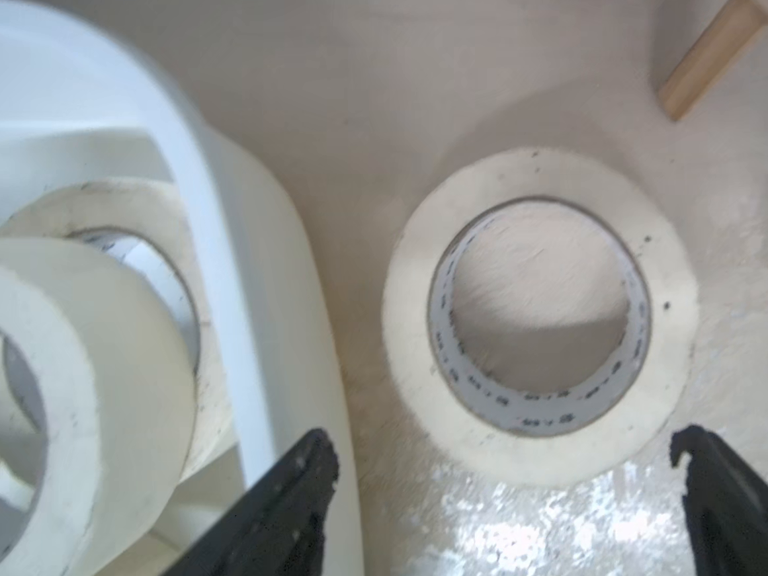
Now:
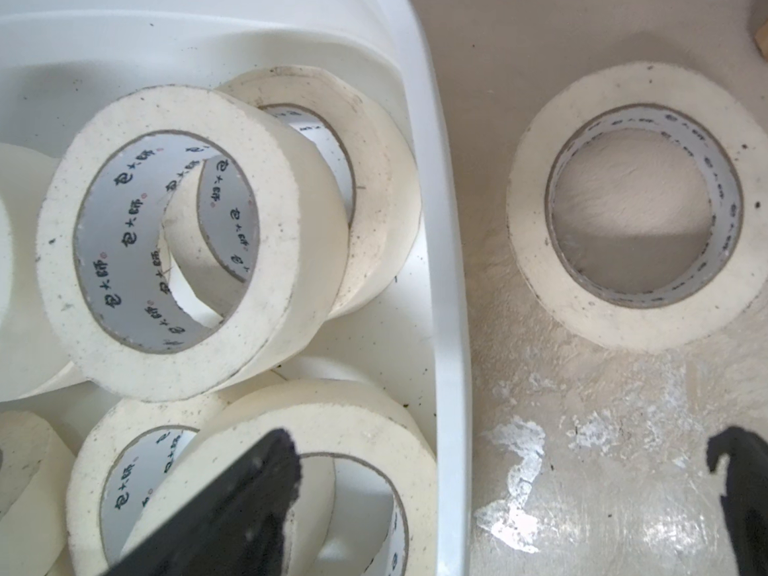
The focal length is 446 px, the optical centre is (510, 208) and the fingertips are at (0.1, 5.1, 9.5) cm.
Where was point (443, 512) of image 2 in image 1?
out of view
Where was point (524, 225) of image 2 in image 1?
[405, 352]
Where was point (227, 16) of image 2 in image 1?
[20, 120]
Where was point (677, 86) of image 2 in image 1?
[568, 174]
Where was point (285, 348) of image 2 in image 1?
[108, 553]
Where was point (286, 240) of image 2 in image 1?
[82, 436]
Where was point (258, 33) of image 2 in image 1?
[71, 134]
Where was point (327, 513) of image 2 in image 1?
out of view
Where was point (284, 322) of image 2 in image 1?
[90, 539]
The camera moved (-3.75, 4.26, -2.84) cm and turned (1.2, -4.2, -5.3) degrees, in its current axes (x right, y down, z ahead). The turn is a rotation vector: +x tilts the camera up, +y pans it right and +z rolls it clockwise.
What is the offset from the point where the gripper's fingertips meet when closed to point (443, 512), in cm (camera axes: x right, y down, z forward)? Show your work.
In image 1: out of view, so can't triangulate
Depth ≈ 13.7 cm
Right of the camera ≈ -2.1 cm
Down from the camera ≈ 8.7 cm
From the fingertips = (right, down, depth) - fingertips = (-2.1, 8.7, 13.7) - (0.1, 5.1, 9.5) = (-2.2, 3.6, 4.2) cm
Would the fingertips close on that exact spot? no
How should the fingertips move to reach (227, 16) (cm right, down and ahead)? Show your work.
In image 1: (20, 120)
Lens distortion: small
Without the rotation = (20, 120) rotated by (-1.2, 4.2, 5.3) degrees = (98, 96)
Disparity in x = 98 - 227 = -129 px
Pixels from centre = 98 - 510 = -412 px
Depth = (focal length · move right - pixels from centre · move ahead) / disparity = (446 · (-3.75) - (-412) · (-2.84)) / (-129) = (-1672.5 - 1170.08) / (-129) = -2842.58 / (-129) = 22.0 cm
Right of the camera ≈ -14.0 cm
Down from the camera ≈ -8.9 cm
From the fingertips = (right, down, depth) - fingertips = (-14.0, -8.9, 22.0) - (0.1, 5.1, 9.5) = (-14.1, -14.0, 12.5) cm
Would the fingertips close on that exact spot? no
